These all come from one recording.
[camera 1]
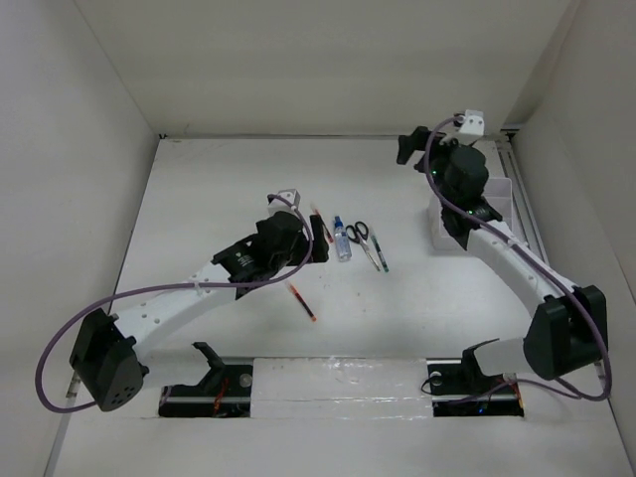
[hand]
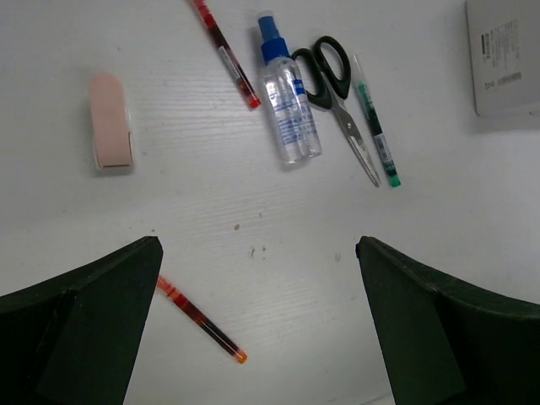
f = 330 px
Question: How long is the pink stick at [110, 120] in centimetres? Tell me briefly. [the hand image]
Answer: Approximately 6.4 cm.

